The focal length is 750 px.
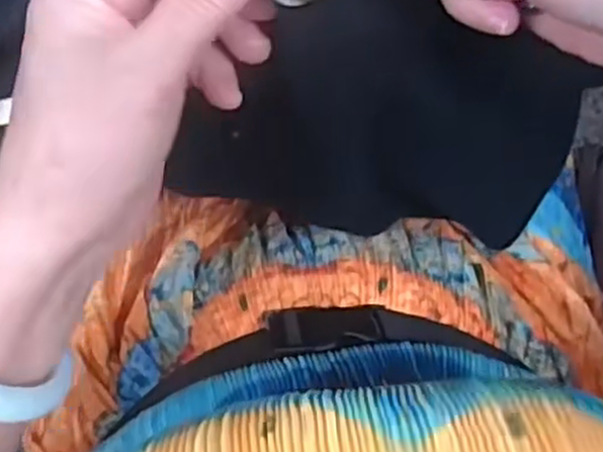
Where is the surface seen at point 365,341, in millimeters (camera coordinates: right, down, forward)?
(28, 52, 351)

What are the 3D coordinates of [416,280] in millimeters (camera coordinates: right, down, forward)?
(58, 27, 398)

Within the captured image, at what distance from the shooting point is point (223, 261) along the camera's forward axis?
41.5cm

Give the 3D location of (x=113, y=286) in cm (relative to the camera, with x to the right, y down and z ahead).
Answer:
(-11.0, 3.5, 43.7)

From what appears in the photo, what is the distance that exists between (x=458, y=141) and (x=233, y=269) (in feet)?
0.474

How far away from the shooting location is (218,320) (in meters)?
0.382

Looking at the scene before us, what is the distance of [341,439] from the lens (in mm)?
226

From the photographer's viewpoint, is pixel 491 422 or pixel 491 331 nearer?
pixel 491 422

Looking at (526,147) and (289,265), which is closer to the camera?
(526,147)

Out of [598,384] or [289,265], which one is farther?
[598,384]

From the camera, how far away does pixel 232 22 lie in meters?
0.240

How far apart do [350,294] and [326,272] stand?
0.72 inches

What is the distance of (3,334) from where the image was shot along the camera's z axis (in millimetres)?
227

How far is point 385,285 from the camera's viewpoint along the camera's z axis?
0.390 m

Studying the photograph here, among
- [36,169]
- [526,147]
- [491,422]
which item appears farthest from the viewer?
[526,147]

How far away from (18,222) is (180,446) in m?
0.085

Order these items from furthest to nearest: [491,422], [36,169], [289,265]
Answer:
[289,265]
[491,422]
[36,169]

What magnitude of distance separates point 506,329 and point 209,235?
17.7 centimetres

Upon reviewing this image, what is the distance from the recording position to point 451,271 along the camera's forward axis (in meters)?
0.421

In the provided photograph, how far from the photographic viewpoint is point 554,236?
50.6cm

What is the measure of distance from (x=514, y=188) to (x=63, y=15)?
0.222 metres

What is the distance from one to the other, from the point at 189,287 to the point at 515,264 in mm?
207

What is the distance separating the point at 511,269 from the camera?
0.480 meters
